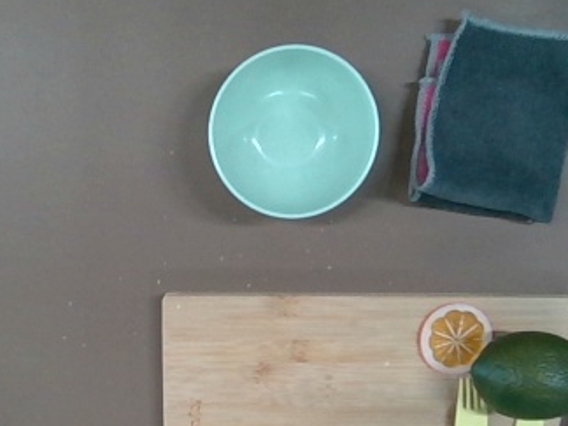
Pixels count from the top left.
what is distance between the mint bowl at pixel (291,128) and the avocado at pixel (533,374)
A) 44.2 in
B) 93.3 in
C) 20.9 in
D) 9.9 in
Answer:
D
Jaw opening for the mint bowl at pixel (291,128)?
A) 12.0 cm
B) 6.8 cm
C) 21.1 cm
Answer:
A
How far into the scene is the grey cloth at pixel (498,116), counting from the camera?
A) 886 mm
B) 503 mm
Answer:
B
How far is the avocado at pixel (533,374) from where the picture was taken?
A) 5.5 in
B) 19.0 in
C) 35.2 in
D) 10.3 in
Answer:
B
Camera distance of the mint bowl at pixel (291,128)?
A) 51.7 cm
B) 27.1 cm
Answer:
A
